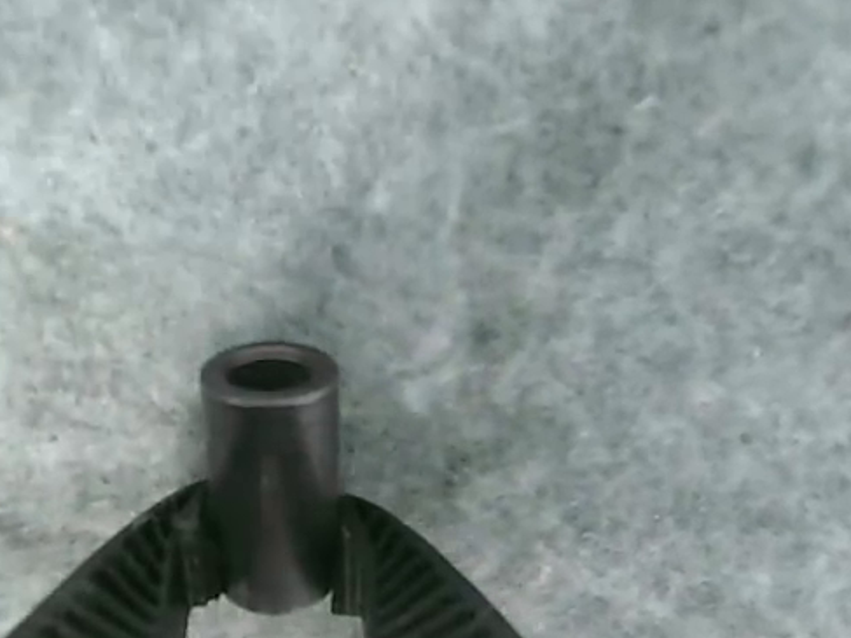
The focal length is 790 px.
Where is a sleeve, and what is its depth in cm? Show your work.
Position in the image: (269, 465)
Edges: (268, 341), (278, 612)
Size in pixels = sqrt((278 - 268)^2 + (612 - 341)^2) = 271 px
True size: about 3.9 cm
Depth = focal length * true size / size in pixels = 790 * 3.9 / 271 = 11.4 cm
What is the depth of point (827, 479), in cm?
12.5
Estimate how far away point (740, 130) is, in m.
0.11
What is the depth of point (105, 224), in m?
0.11
